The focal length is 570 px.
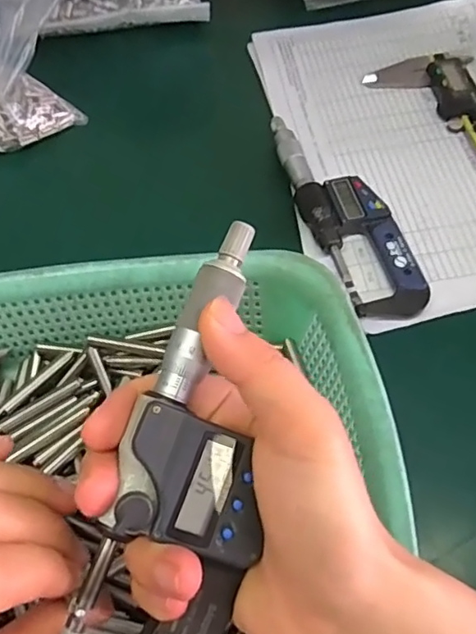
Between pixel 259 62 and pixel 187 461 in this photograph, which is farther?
pixel 259 62

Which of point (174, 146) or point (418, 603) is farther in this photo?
point (174, 146)

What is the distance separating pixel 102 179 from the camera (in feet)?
1.52

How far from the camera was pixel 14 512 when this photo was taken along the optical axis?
184mm

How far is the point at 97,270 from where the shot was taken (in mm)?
307

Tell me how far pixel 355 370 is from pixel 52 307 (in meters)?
0.17

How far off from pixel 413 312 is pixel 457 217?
0.09 meters

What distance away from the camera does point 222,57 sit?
49.1 centimetres

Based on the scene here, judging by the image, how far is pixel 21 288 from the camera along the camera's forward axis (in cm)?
31.2

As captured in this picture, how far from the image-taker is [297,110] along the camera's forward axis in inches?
17.91

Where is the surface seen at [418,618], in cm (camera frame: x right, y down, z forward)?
(5.5, 9.2, 17.5)

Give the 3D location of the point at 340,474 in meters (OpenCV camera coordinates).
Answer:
(0.032, 0.049, 0.177)

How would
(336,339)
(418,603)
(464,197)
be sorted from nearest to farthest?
(418,603) → (336,339) → (464,197)

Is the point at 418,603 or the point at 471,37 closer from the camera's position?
the point at 418,603

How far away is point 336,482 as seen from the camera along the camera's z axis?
175mm

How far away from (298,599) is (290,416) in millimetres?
57

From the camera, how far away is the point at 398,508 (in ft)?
0.79

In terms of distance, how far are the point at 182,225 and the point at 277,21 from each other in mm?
213

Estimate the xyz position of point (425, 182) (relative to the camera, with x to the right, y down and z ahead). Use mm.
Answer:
(138, -99, 415)

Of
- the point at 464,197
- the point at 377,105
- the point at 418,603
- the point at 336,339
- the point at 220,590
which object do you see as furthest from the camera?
the point at 377,105

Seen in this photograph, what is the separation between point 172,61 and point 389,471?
0.40m

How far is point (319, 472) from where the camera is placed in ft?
0.57

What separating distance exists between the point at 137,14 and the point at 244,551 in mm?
466
